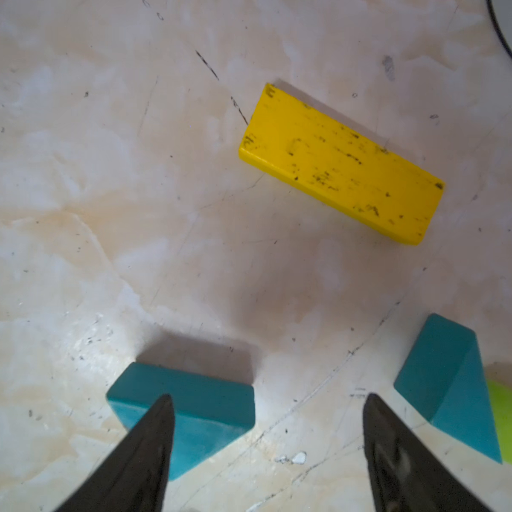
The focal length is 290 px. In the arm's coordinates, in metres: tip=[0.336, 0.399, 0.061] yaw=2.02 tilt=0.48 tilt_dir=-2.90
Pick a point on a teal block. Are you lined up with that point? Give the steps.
Teal block: at (215, 417)
Where the gripper would land: (254, 362)
Gap right in the picture ≈ -0.018 m
Gap up in the picture ≈ -0.012 m
Picture right, in the arm's axes = (cos(yaw), sin(yaw)) = (cos(2.02), sin(2.02)) = (-0.434, 0.901)
Picture up, in the arm's axes = (-sin(yaw), cos(yaw)) = (-0.901, -0.434)
Move = gap right · picture right + gap up · picture up = -0.018 · (-0.434, 0.901) + (-0.012) · (-0.901, -0.434) = (0.019, -0.011) m
Goal = tip + move = (0.336, 0.399) + (0.019, -0.011) = (0.355, 0.388) m
Length of the move = √(0.019² + (-0.011)²) = 0.022 m
Lined up (within 0.02 m)? 0.022 ≥ 0.02, so no
